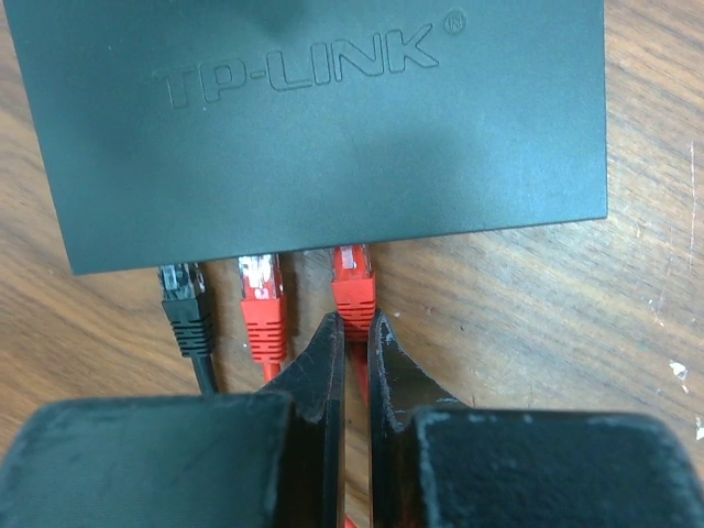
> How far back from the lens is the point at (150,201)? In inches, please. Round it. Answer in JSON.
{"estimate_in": 5}
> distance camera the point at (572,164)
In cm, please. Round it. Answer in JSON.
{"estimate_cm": 11}
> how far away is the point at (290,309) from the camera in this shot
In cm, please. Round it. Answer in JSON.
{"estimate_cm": 15}
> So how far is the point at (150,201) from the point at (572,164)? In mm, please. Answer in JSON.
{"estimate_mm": 115}
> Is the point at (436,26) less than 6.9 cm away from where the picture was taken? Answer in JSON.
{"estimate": false}
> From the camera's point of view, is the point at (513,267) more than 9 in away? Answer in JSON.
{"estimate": false}
